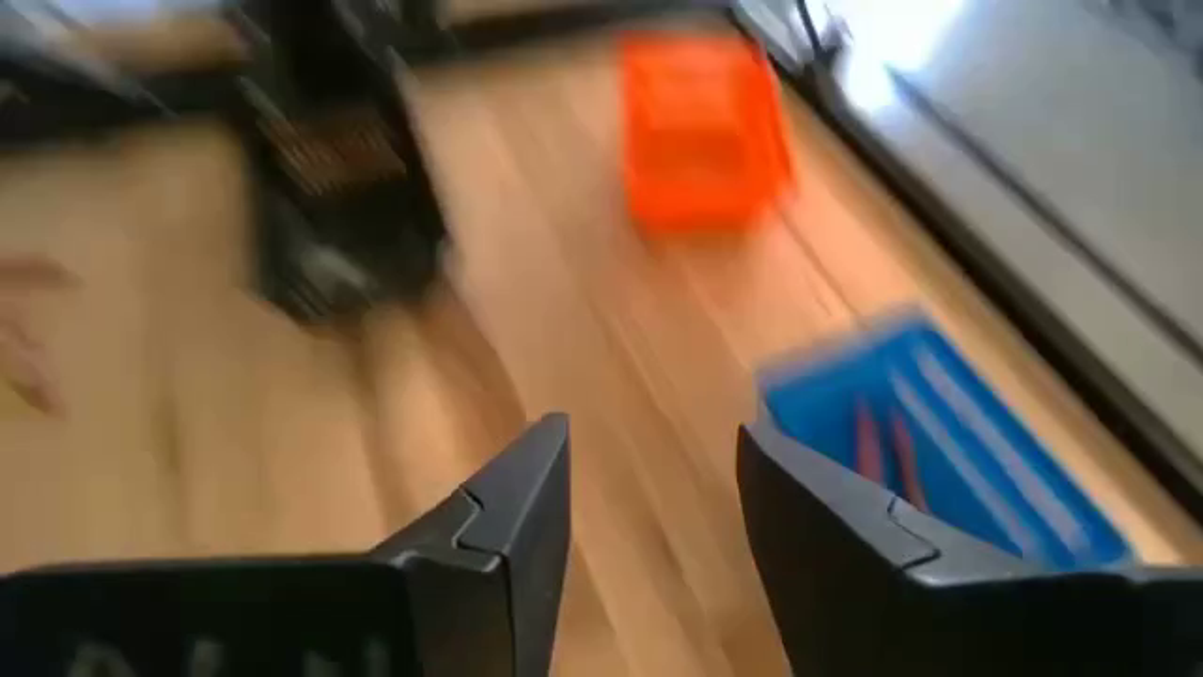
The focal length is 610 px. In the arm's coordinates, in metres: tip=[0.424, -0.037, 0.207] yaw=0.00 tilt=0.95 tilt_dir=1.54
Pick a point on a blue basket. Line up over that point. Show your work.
Blue basket: at (1000, 491)
Where the gripper would land: (621, 634)
Offset right in the picture ≈ 0.199 m
Offset up in the picture ≈ 0.066 m
Picture right, in the arm's axes = (cos(yaw), sin(yaw)) = (cos(0.00), sin(0.00)) = (1.000, 0.000)
Picture up, in the arm's axes = (-sin(yaw), cos(yaw)) = (0.000, 1.000)
Move = offset right · picture right + offset up · picture up = 0.199 · (1.000, 0.000) + 0.066 · (0.000, 1.000) = (0.199, 0.066) m
Target = tip + move = (0.424, -0.037) + (0.199, 0.066) = (0.623, 0.029) m
Length of the move = √(0.199² + 0.066²) = 0.210 m
Lined up already (within 0.02 m)? 0.210 ≥ 0.02, so no
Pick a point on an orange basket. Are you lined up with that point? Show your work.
Orange basket: at (696, 157)
Where the gripper would land: (621, 634)
Offset right in the picture ≈ 0.060 m
Offset up in the picture ≈ 0.339 m
Picture right, in the arm's axes = (cos(yaw), sin(yaw)) = (cos(0.00), sin(0.00)) = (1.000, 0.000)
Picture up, in the arm's axes = (-sin(yaw), cos(yaw)) = (0.000, 1.000)
Move = offset right · picture right + offset up · picture up = 0.060 · (1.000, 0.000) + 0.339 · (0.000, 1.000) = (0.060, 0.339) m
Target = tip + move = (0.424, -0.037) + (0.060, 0.339) = (0.484, 0.302) m
Length of the move = √(0.060² + 0.339²) = 0.344 m
Lined up (within 0.02 m)? 0.344 ≥ 0.02, so no
